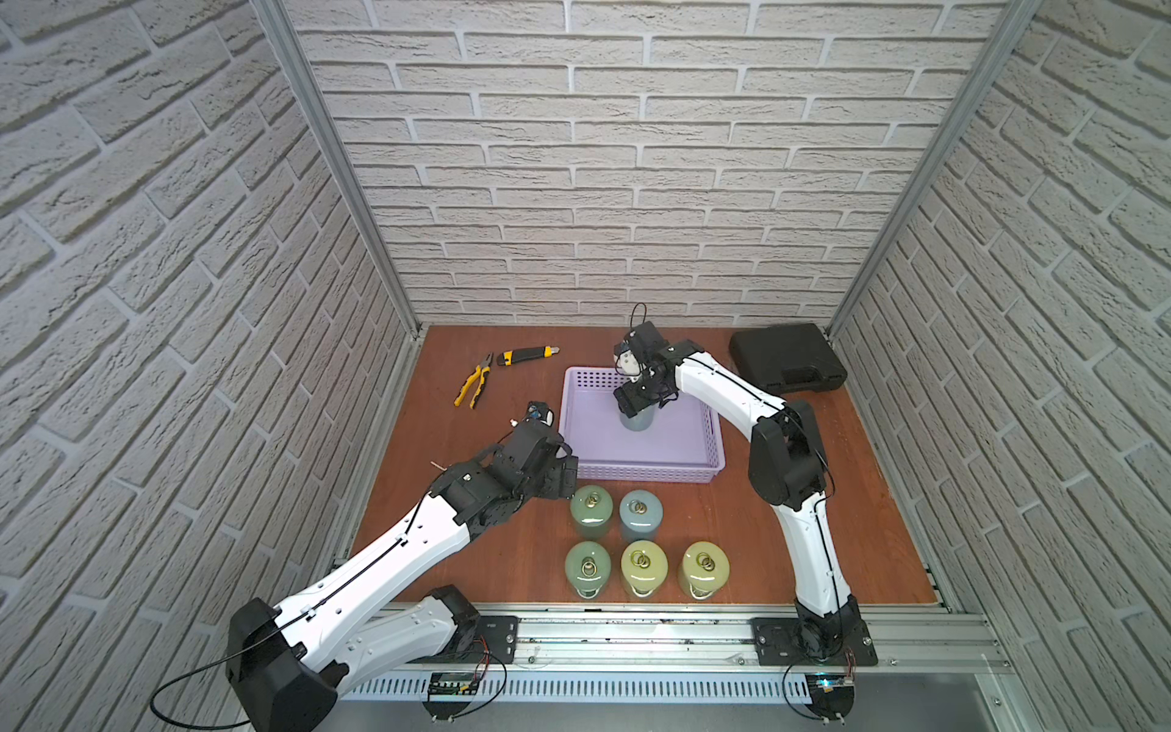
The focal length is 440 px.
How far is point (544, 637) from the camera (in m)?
0.773
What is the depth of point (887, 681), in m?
0.724
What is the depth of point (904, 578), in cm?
83.3
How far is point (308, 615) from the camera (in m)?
0.409
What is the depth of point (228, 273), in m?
0.639
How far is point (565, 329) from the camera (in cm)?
124.0
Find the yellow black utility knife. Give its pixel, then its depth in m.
(504, 358), 1.138 m
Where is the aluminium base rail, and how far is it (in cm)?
(555, 659), 74.7 cm
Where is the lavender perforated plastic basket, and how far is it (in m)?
(686, 440), 1.006 m
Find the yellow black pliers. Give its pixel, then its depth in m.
(479, 373), 1.104 m
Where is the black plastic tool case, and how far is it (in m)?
(796, 357), 1.100 m
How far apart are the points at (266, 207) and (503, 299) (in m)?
0.560
